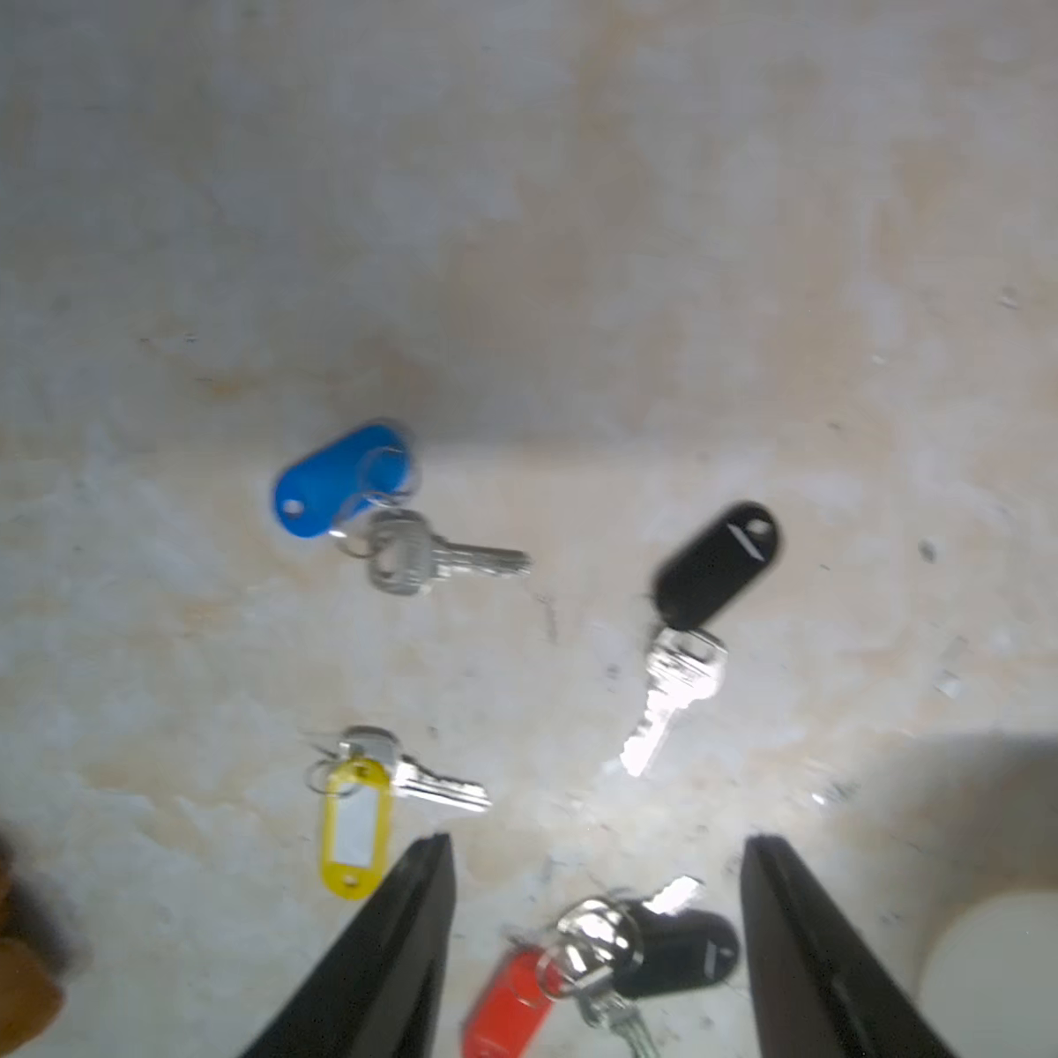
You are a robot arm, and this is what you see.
An arrow in the image starts at the black tag seen at (726, 556) and ends at the red tag seen at (509, 1016). Ignoring vertical movement, which way does it point, left or right?
=> Left
To close the gap between the red tag seen at (509, 1016) and the silver key seen at (685, 655) by moving only the silver key seen at (685, 655), which way should the arm slide it in the image, left or right?
=> Left
If the yellow tag seen at (356, 787) shifted slightly right in the frame, would the horizontal distance between the yellow tag seen at (356, 787) and the silver key seen at (685, 655) shrink?
=> Yes
With pixel columns counted from the left edge, is the centre column minus the yellow tag seen at (356, 787)'s column negative or positive?
=> Positive
If I poke the black tag seen at (726, 556) on its left side, will it slide toward the centre of the photo?
=> No
